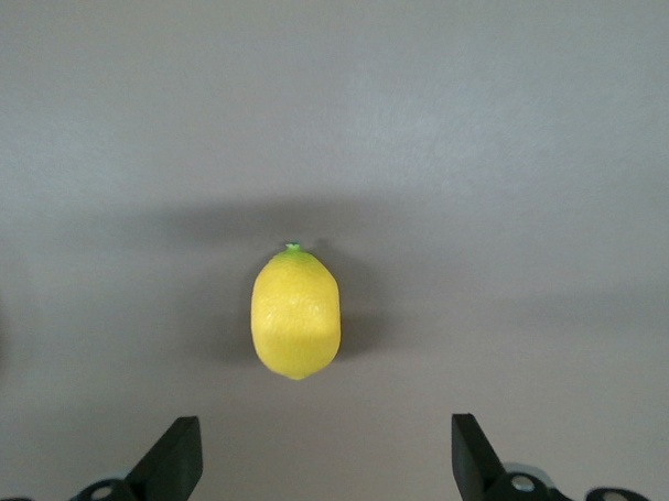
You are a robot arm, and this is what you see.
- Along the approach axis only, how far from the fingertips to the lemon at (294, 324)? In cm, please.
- 10.4 centimetres
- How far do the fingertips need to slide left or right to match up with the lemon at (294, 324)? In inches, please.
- 1.0 inches to the left
